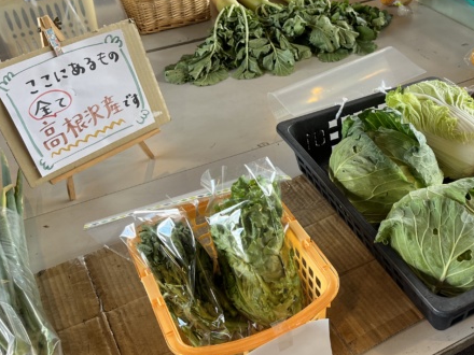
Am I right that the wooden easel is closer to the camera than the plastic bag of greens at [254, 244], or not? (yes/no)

no

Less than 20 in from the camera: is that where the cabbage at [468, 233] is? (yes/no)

no

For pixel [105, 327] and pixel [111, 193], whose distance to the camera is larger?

pixel [111, 193]

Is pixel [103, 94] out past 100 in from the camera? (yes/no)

no

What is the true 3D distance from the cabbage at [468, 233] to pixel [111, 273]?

21.7 in

